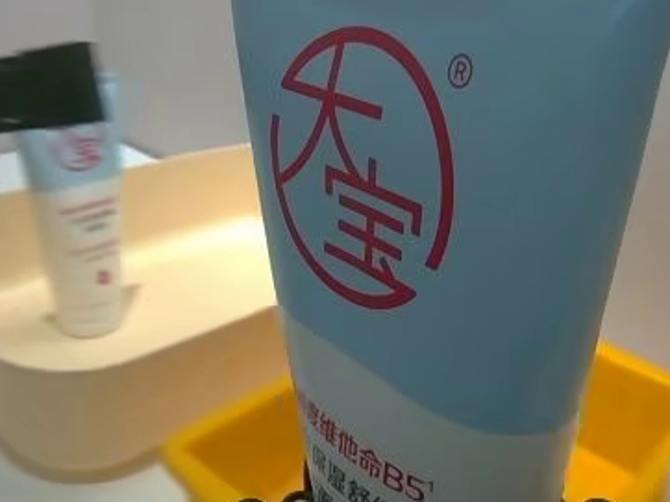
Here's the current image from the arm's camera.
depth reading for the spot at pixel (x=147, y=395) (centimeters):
38.8
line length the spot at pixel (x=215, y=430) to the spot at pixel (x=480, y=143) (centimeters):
28.3
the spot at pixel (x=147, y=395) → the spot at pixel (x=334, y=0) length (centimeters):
33.6
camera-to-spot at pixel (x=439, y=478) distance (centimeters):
10.3
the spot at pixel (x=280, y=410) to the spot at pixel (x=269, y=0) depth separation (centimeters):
27.6
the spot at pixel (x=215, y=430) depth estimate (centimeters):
33.5
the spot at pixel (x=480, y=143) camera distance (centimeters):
7.7
